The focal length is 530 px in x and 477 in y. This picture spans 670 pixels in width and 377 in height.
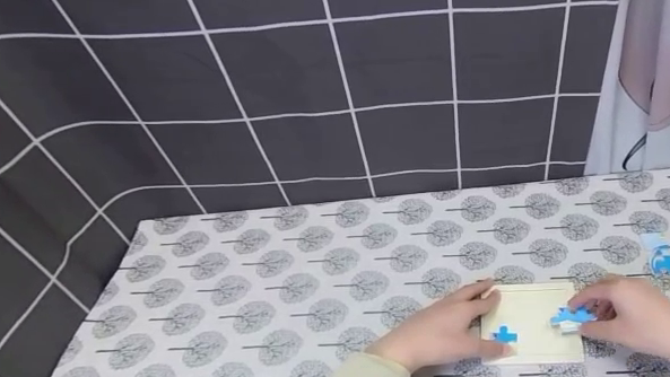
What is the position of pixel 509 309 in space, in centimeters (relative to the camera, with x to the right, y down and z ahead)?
(19.6, 15.4, 57.6)

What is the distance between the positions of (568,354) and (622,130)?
1.132ft

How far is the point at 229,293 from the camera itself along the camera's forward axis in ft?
2.301

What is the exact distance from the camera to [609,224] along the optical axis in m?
0.624

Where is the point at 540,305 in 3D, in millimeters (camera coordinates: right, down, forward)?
(231, 149, 568)

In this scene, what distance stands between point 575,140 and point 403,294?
320 millimetres

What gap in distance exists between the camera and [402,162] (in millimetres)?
718

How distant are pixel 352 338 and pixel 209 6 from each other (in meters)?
0.408

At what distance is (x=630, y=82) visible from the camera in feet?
2.004

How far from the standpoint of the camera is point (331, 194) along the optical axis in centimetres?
77.6

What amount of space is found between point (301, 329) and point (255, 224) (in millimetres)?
211

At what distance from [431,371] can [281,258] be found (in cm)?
27.2

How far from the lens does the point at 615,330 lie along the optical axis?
1.491ft

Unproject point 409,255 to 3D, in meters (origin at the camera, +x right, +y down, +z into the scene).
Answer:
(0.095, 0.097, 0.679)

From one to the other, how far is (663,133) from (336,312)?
1.630ft

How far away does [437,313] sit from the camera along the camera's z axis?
50.9cm

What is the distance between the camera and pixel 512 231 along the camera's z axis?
26.13 inches

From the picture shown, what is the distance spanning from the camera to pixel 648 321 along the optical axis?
1.400 ft
